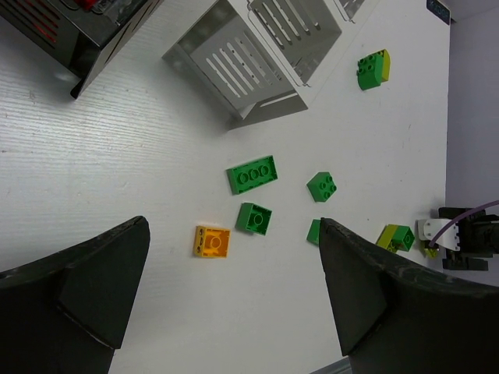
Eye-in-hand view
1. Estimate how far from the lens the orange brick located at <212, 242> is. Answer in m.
0.342 m
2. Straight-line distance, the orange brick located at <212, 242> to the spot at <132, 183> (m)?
0.106 m
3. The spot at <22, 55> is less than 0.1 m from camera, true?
no
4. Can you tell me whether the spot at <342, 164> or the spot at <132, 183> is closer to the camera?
the spot at <132, 183>
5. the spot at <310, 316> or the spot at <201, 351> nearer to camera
the spot at <201, 351>
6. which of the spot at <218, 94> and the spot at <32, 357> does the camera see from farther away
the spot at <218, 94>
